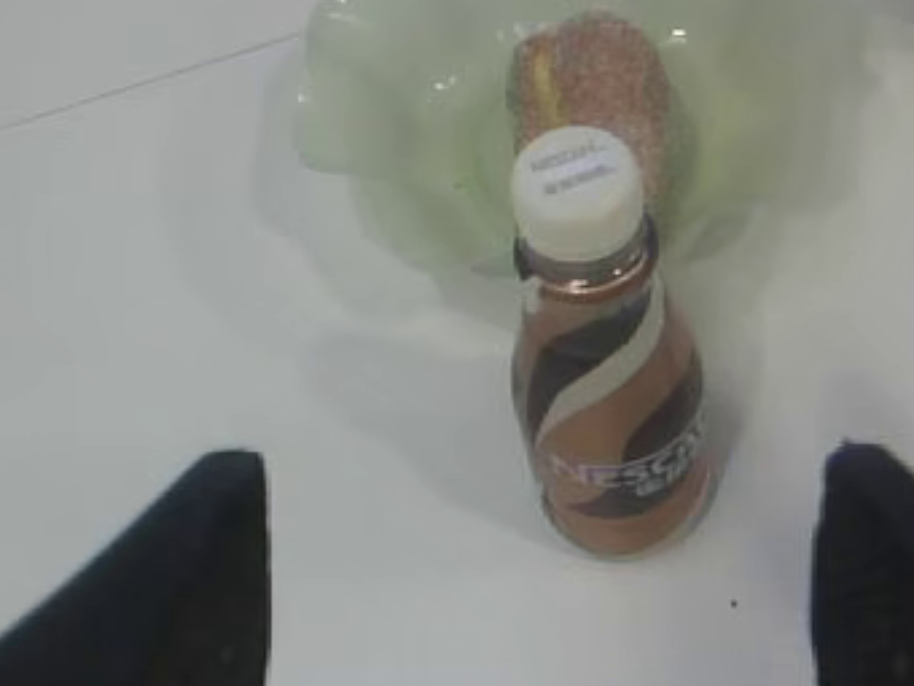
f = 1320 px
> Would turning the camera to the right make the bottle at (606, 356) drift toward the edge of the frame?
no
> To find the bottle at (606, 356) in a copy of this photo rotated 180 degrees, should you look on the left or right?
left
